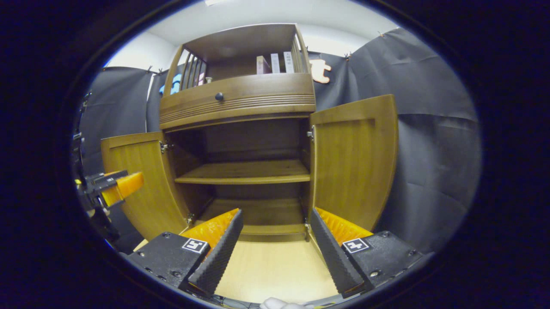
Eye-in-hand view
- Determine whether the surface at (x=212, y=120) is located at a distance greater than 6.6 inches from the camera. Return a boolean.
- true
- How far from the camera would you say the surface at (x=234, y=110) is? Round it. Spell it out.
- fourteen inches
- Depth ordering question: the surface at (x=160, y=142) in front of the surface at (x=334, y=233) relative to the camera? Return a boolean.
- false
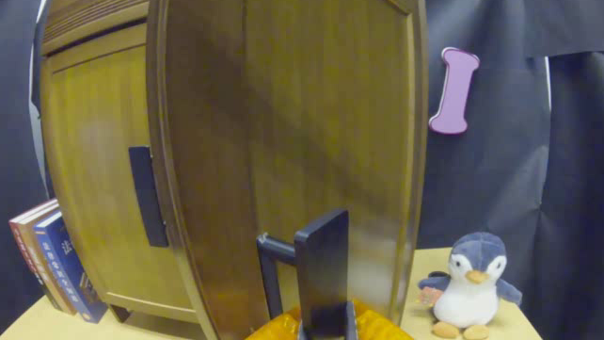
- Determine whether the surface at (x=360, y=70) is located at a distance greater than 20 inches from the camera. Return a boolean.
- false
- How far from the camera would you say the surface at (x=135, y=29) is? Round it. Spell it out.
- twelve inches
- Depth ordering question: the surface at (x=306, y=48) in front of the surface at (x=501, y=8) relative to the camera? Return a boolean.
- true
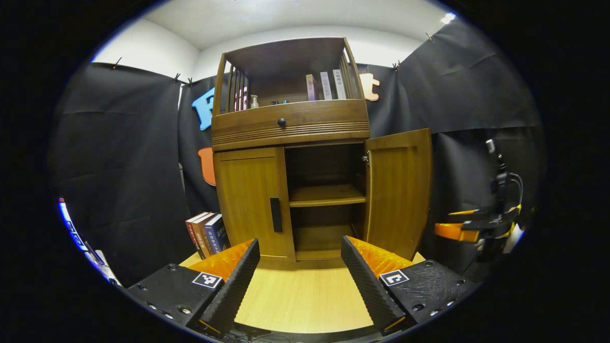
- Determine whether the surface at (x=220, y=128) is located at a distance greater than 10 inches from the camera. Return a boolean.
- true
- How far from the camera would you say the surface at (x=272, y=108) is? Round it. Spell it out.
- nineteen inches
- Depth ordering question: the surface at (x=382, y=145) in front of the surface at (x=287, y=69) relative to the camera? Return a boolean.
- true
